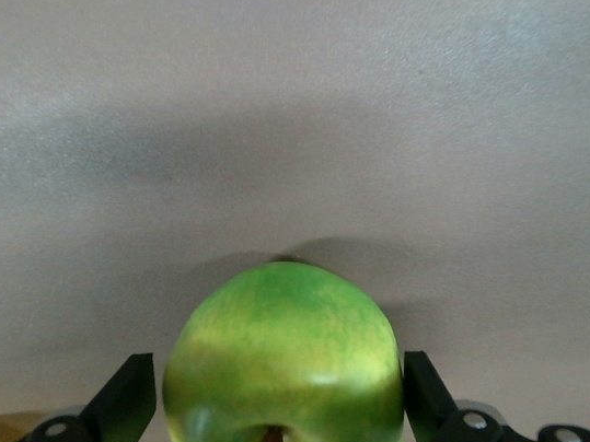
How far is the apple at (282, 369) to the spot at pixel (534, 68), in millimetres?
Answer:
141mm or so.
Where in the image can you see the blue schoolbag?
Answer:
The camera can't see the blue schoolbag from here.
